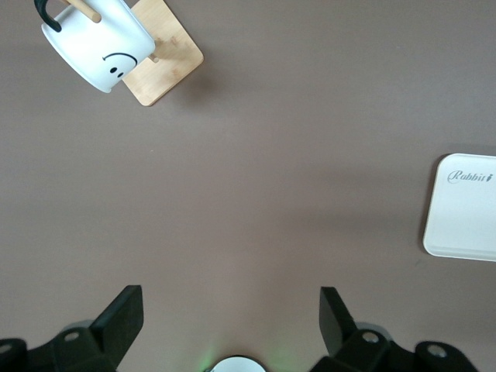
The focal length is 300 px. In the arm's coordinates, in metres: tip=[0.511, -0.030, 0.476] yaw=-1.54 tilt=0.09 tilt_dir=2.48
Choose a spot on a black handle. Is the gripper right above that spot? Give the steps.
Black handle: at (45, 15)
Going straight down, the gripper lands at: (258, 183)
Error right in the image ≈ -0.203 m
Error up in the image ≈ 0.219 m
Image right, in the arm's axes = (cos(yaw), sin(yaw)) = (cos(-1.54), sin(-1.54)) = (0.031, -1.000)
Image up, in the arm's axes = (-sin(yaw), cos(yaw)) = (1.000, 0.031)
Move = error right × image right + error up × image up = -0.203 × (0.031, -1.000) + 0.219 × (1.000, 0.031) = (0.213, 0.210) m
Target = tip + move = (0.511, -0.030) + (0.213, 0.210) = (0.724, 0.180) m
Distance to move = √(0.213² + 0.210²) = 0.299 m
Lined up (within 0.02 m)? 0.299 ≥ 0.02, so no
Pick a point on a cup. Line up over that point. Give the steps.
Cup: at (104, 49)
Going straight down, the gripper lands at: (258, 183)
Error right in the image ≈ -0.159 m
Error up in the image ≈ 0.192 m
Image right, in the arm's axes = (cos(yaw), sin(yaw)) = (cos(-1.54), sin(-1.54)) = (0.031, -1.000)
Image up, in the arm's axes = (-sin(yaw), cos(yaw)) = (1.000, 0.031)
Move = error right × image right + error up × image up = -0.159 × (0.031, -1.000) + 0.192 × (1.000, 0.031) = (0.187, 0.165) m
Target = tip + move = (0.511, -0.030) + (0.187, 0.165) = (0.698, 0.135) m
Distance to move = √(0.187² + 0.165²) = 0.249 m
Already lined up (within 0.02 m)? 0.249 ≥ 0.02, so no
